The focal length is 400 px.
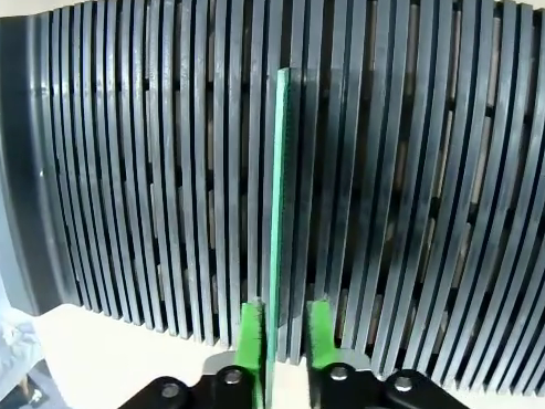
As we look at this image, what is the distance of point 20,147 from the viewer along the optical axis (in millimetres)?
188

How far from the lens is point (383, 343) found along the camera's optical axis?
0.177 meters

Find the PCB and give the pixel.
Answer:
(276, 190)

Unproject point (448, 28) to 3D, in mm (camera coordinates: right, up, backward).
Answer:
(64, 65, -127)

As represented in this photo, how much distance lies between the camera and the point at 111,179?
192 millimetres

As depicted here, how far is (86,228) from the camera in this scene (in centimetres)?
20.8

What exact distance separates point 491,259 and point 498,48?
0.280 ft

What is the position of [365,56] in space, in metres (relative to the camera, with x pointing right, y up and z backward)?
(0.035, 0.056, -0.142)

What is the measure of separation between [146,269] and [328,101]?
12.8 centimetres

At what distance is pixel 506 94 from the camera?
0.127 m

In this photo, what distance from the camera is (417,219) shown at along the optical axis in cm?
15.5

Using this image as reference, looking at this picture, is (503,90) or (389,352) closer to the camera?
(503,90)

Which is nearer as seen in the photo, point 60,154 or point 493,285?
point 493,285

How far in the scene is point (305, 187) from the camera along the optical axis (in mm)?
164

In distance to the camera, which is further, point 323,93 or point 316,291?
point 316,291

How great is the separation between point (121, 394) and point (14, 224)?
17.4cm

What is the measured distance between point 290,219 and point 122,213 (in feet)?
0.289

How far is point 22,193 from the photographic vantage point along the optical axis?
195 mm
